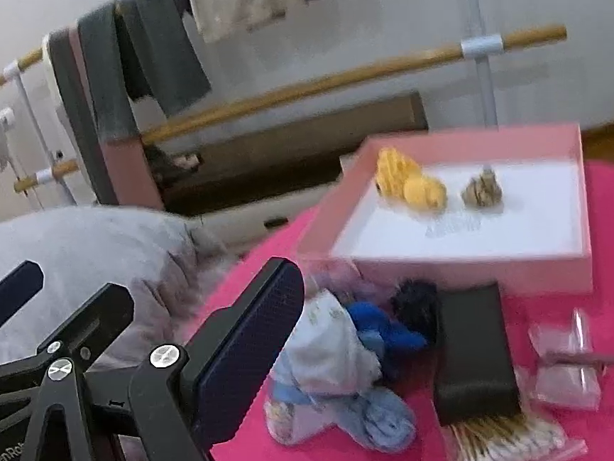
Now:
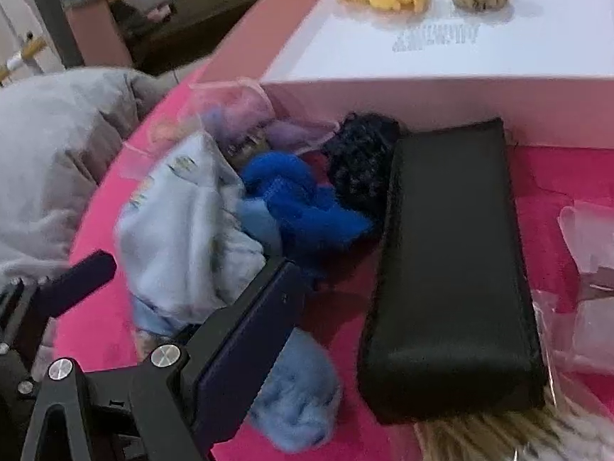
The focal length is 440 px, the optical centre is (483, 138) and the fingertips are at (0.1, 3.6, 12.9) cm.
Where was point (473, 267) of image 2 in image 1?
[483, 351]
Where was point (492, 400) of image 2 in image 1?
[496, 407]
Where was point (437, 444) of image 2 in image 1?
[467, 438]
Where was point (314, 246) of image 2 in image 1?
[398, 353]
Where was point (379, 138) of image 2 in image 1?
[427, 294]
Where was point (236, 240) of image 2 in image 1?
[363, 351]
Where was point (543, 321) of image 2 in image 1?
[520, 379]
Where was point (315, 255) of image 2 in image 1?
[397, 358]
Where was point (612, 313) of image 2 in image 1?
[559, 374]
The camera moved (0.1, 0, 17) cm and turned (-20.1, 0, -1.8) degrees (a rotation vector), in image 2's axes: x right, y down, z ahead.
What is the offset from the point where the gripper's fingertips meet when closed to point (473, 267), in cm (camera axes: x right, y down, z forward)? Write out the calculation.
Same point in image 1: (483, 351)
Lens distortion: too large to triangulate
Depth ≈ 14.2 cm
Right of the camera = (x - centre x) × depth / focal length = (473 - 483) × 14.2 / 440 = -0.3 cm
Down from the camera = (y - centre y) × depth / focal length = (267 - 138) × 14.2 / 440 = 4.2 cm
From the fingertips = (right, down, depth) - fingertips = (-0.3, 4.2, 14.2) - (0.1, 3.6, 12.9) = (-0.4, 0.6, 1.3) cm
Would closing now pinch that exact spot? maybe
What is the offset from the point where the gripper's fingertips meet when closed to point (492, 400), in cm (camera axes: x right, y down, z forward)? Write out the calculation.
Same point in image 1: (496, 407)
Lens distortion: too large to triangulate
Depth ≈ 10.9 cm
Right of the camera ≈ 0.2 cm
Down from the camera ≈ 7.5 cm
From the fingertips = (right, down, depth) - fingertips = (0.2, 7.5, 10.9) - (0.1, 3.6, 12.9) = (0.1, 3.9, -2.0) cm
Would closing now pinch that exact spot? no
